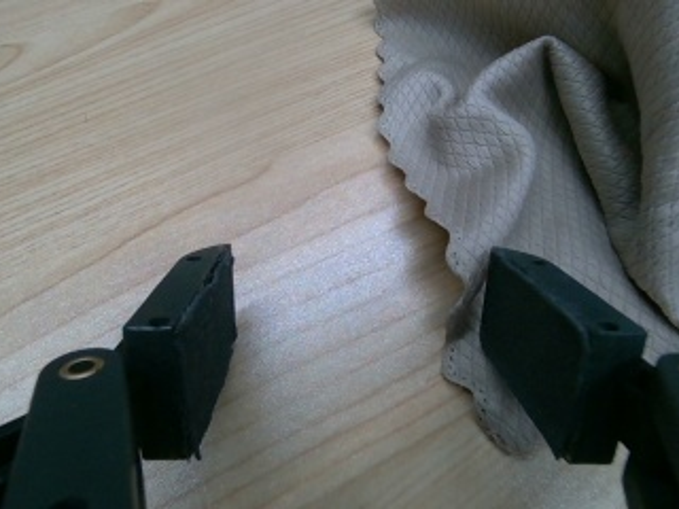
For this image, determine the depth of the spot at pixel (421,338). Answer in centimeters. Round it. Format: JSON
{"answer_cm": 11}
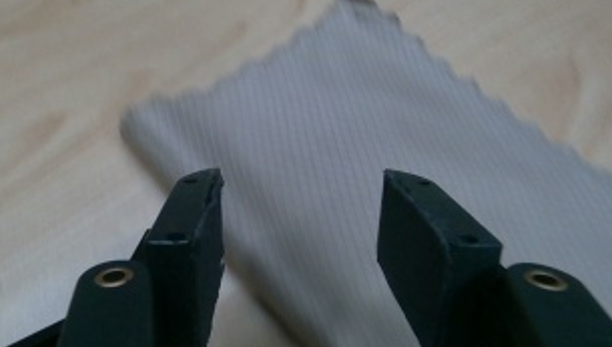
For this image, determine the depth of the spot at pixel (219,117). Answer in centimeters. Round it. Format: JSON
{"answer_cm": 16}
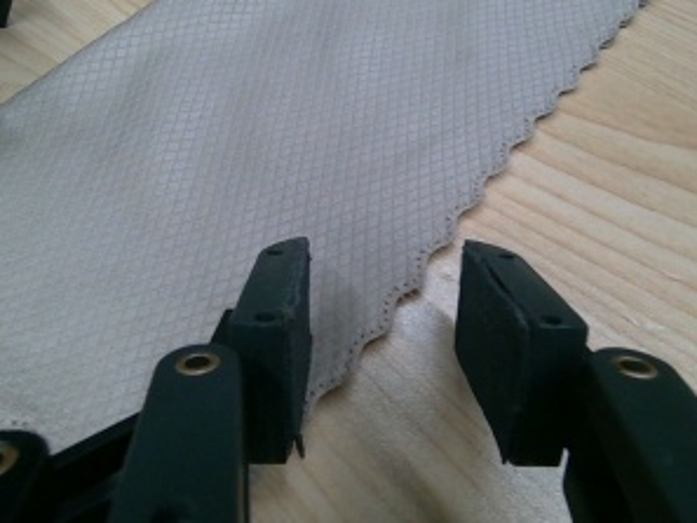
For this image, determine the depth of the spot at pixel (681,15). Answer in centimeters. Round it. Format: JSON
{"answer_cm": 17}
